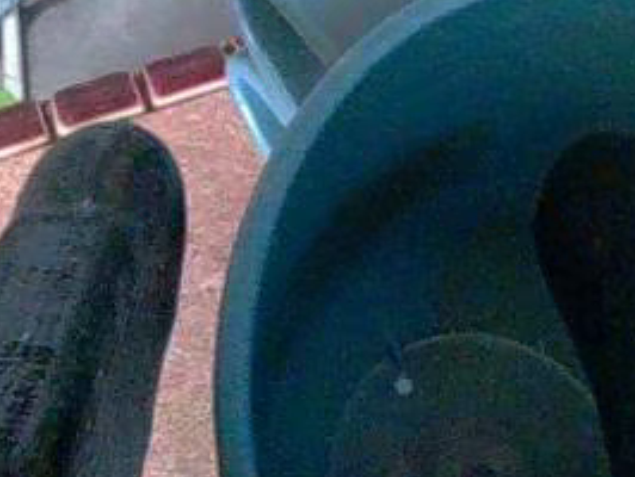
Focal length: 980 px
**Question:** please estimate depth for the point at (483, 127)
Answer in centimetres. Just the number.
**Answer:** 11.3

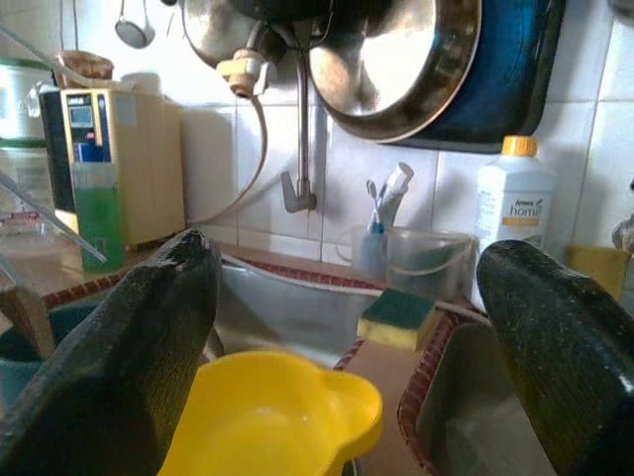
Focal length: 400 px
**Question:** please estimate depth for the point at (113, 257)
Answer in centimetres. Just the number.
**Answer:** 63.7

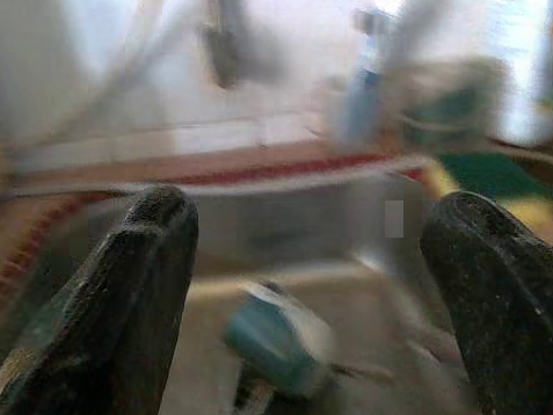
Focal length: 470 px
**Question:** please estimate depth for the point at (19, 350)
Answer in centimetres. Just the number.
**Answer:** 6.2

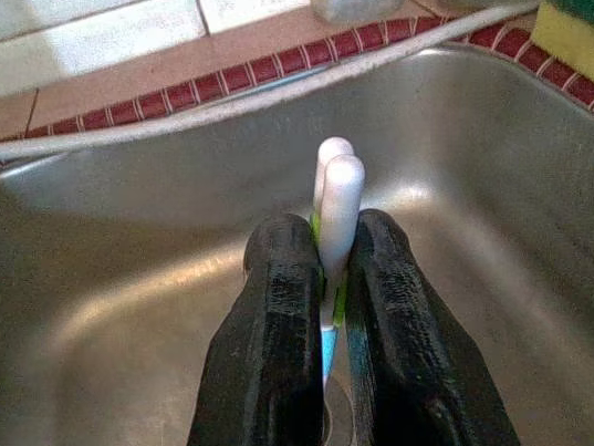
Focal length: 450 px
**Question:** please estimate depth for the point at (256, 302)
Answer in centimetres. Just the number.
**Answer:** 6.9

